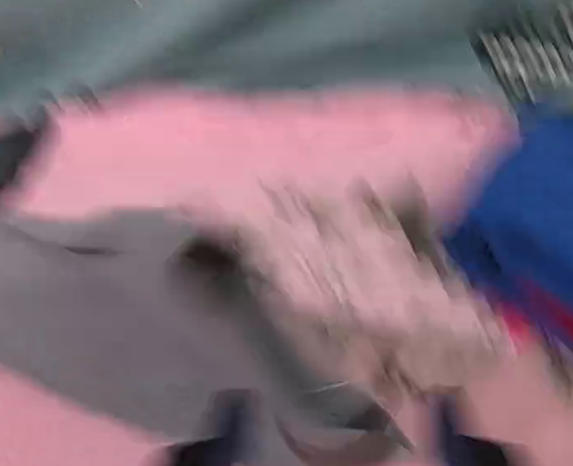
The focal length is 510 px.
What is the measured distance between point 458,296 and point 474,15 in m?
0.306

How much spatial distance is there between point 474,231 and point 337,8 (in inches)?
11.60

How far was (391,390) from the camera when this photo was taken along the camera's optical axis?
0.283 metres

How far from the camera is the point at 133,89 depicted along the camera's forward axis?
60.7 cm

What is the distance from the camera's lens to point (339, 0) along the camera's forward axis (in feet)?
1.603

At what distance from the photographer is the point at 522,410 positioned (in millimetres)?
257

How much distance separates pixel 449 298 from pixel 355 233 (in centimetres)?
9.2

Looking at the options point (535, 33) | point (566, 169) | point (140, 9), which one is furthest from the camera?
point (140, 9)

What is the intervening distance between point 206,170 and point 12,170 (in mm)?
246

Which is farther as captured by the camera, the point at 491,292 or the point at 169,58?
the point at 169,58

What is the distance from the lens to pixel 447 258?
13.79 inches

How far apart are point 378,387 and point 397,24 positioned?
0.369m

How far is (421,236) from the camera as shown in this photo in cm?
37.0

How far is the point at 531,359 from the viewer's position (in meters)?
0.281

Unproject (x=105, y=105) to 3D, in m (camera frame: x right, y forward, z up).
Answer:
(-0.231, 0.607, 0.163)

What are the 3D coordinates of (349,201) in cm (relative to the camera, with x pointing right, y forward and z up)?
(5.1, 41.2, 2.5)

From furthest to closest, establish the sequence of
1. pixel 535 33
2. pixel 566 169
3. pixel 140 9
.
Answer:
pixel 140 9
pixel 535 33
pixel 566 169

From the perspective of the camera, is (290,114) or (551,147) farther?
(290,114)

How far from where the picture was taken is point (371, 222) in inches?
15.33

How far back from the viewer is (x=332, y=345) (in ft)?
1.033

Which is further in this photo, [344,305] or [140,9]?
[140,9]

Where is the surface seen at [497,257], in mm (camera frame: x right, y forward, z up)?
(139, 318, -15)

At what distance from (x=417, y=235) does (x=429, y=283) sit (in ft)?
0.160
